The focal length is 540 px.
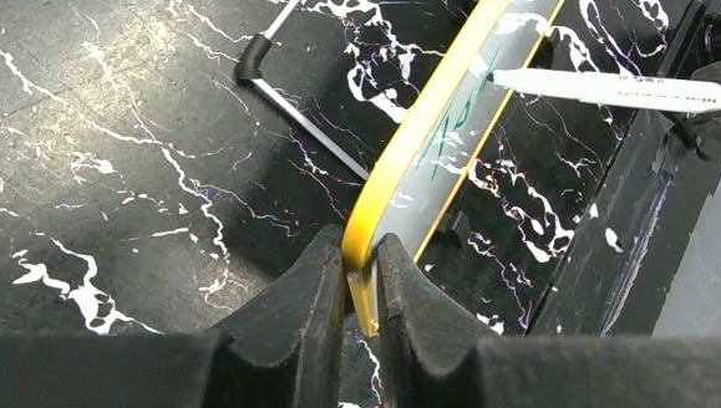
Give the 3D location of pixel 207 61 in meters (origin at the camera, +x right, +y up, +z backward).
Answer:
(-0.080, 0.075, -0.280)

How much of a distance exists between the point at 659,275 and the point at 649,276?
1.5 centimetres

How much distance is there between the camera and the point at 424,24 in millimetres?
345

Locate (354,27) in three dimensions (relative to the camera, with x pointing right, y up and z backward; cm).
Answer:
(-0.4, 10.7, -32.1)

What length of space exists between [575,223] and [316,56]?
239 mm

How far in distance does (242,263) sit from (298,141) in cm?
7.4

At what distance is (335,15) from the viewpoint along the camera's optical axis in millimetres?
315

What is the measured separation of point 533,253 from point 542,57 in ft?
0.472

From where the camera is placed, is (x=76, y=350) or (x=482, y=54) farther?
(x=482, y=54)

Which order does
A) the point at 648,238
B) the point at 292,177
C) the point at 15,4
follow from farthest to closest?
1. the point at 648,238
2. the point at 292,177
3. the point at 15,4

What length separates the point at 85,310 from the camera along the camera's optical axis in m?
0.254

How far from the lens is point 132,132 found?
263 millimetres

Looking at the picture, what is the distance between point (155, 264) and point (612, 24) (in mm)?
394

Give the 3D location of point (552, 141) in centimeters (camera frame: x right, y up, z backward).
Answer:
(14.4, 4.7, -39.9)

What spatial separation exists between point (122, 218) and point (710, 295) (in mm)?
502

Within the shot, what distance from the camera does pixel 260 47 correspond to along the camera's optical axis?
29.0cm

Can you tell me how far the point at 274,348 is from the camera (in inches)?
2.85

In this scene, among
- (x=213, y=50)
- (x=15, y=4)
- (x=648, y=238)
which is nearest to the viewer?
(x=15, y=4)

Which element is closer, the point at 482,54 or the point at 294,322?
the point at 294,322

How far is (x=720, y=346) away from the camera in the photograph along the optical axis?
0.034 metres

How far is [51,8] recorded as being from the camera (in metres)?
0.246

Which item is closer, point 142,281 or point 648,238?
point 142,281

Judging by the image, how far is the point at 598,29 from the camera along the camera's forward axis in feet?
1.397
